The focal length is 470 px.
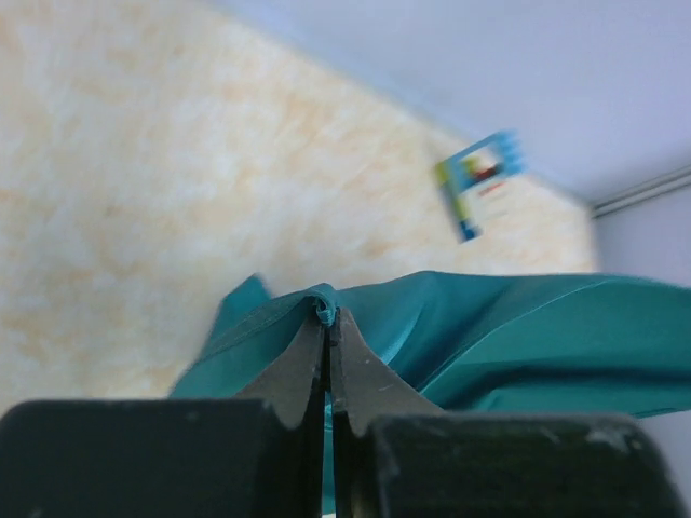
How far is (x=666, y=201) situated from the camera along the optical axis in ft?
3.009

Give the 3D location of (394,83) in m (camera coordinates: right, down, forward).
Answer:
(0.076, -0.273, 0.728)

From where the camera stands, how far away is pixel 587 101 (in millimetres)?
741

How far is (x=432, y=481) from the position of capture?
0.100ft

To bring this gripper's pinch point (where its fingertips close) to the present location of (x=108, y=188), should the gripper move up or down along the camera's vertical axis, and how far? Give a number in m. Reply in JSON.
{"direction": "up", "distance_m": 0.090}

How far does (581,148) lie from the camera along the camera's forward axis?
2.781 ft

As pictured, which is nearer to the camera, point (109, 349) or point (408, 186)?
point (109, 349)

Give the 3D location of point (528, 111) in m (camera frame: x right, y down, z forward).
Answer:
(0.299, -0.241, 0.770)

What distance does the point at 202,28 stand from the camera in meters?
0.571

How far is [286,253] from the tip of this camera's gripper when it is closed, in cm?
40.5

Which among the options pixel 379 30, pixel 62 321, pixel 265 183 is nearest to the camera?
pixel 62 321

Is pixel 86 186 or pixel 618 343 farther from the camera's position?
pixel 86 186

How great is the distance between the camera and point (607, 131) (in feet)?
2.631

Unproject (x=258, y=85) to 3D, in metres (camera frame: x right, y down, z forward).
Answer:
(-0.112, -0.222, 0.594)

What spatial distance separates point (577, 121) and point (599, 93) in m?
0.066

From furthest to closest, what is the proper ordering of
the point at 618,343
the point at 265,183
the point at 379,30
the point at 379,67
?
the point at 379,67
the point at 379,30
the point at 265,183
the point at 618,343

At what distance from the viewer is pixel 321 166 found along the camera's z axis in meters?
0.614

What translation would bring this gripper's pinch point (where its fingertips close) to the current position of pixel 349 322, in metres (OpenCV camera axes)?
(0.006, -0.002, -0.020)

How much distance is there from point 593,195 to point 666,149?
17.6 centimetres

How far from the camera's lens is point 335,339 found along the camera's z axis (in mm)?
115

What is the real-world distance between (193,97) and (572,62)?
1.730 ft

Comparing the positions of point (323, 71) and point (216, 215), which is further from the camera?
point (323, 71)

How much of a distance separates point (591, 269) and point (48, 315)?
2.981 ft

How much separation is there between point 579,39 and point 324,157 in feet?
1.247

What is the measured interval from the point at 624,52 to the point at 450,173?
281mm

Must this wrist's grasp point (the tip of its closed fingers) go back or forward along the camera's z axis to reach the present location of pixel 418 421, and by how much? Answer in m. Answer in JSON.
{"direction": "back", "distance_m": 0.116}

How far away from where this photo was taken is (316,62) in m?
0.664
